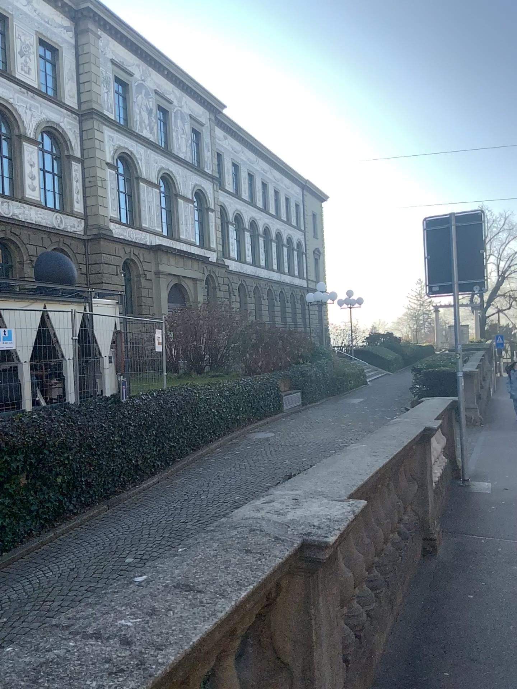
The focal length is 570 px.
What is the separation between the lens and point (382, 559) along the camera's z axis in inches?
139

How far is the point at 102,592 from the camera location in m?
1.32

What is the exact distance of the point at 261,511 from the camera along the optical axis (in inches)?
78.6

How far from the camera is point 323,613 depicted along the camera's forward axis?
200 centimetres

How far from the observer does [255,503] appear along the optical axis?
82.7 inches

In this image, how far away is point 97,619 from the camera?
117cm

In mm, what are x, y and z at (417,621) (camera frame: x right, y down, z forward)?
(965, 1719, 3445)

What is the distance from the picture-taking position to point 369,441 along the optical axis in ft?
11.9

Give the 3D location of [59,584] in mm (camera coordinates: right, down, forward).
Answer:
(-497, 621, 1434)

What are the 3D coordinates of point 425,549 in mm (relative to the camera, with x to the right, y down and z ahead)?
(1373, 1733, 4664)

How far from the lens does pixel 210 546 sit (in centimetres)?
164

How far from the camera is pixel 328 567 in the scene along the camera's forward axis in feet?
6.49

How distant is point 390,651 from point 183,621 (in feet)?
7.83

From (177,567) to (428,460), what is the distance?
3.80m
